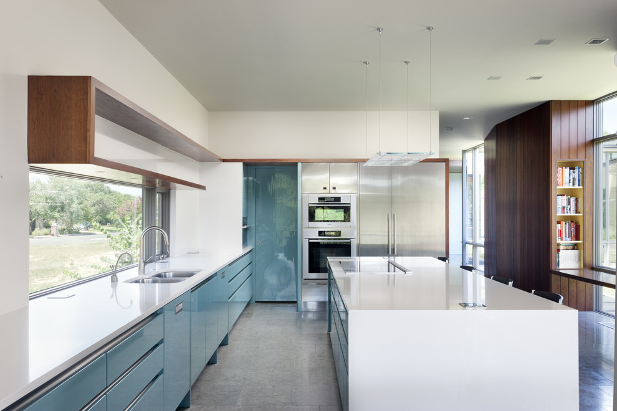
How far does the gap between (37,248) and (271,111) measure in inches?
152

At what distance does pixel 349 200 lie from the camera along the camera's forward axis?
515 cm

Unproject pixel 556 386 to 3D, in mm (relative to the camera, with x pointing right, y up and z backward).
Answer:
(1356, -988, -2033)

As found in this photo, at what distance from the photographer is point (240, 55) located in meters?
3.56

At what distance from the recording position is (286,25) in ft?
9.84

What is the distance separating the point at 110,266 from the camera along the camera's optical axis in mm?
3209

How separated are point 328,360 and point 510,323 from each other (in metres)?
1.90

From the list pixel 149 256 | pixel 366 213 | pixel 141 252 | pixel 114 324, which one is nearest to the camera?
pixel 114 324

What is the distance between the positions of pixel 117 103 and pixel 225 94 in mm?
2655

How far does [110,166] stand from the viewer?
2074mm

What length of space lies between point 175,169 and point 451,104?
149 inches

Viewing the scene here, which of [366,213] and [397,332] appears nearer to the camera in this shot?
[397,332]

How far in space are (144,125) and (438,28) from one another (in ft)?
8.08

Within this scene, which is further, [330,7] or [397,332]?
[330,7]

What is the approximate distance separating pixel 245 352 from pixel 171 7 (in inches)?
121

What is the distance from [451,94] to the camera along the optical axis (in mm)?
4746

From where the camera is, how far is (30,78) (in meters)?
1.93

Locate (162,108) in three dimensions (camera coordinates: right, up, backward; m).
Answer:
(-1.49, 1.00, -3.82)

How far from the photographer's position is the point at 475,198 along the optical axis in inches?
336

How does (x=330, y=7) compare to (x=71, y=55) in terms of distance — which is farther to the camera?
(x=330, y=7)

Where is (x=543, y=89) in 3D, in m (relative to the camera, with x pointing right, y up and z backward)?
(2.88, 1.42, -4.57)

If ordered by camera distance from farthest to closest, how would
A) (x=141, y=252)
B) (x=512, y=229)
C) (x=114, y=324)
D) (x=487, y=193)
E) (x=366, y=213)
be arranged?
1. (x=487, y=193)
2. (x=512, y=229)
3. (x=366, y=213)
4. (x=141, y=252)
5. (x=114, y=324)

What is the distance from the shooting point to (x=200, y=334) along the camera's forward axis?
2.89 meters
